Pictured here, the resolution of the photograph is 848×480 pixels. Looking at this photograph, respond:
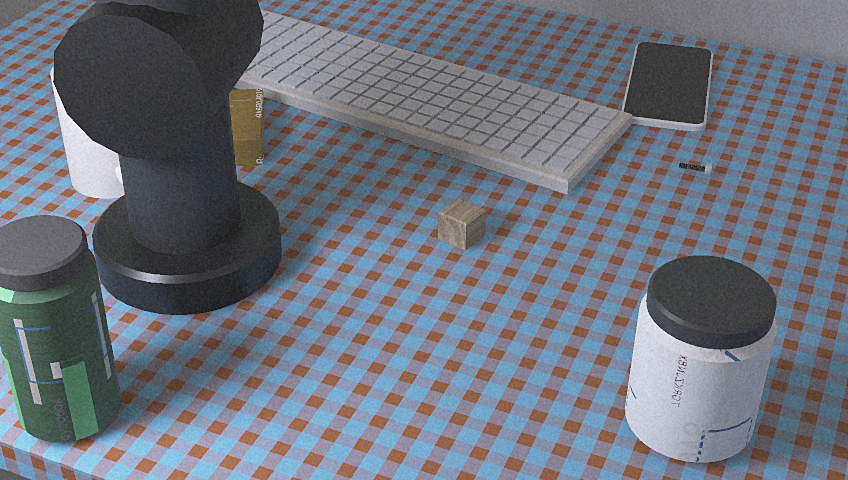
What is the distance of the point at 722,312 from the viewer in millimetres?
676

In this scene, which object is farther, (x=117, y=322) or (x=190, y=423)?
(x=117, y=322)

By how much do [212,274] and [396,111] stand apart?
28.3 centimetres

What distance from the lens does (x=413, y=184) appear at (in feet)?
3.200

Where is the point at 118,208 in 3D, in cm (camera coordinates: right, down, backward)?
(-22.5, -2.3, -88.2)

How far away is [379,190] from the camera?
0.968 metres

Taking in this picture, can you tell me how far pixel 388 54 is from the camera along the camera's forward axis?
3.694ft

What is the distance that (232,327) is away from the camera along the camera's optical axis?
82.7 centimetres

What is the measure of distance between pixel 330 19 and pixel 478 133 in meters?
0.293

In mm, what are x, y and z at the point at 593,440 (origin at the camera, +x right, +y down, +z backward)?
(105, 124, -741)

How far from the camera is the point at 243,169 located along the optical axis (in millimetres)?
992

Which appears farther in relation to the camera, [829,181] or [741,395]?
[829,181]

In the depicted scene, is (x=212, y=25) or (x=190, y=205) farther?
(x=190, y=205)

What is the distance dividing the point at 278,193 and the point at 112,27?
0.269 m

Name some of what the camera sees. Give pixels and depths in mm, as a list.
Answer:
- bolt (699,168): 987 mm
- phone (669,86): 1097 mm

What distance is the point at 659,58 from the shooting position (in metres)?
1.143

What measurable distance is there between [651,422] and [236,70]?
348 mm

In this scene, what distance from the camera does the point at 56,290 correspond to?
67.0 cm
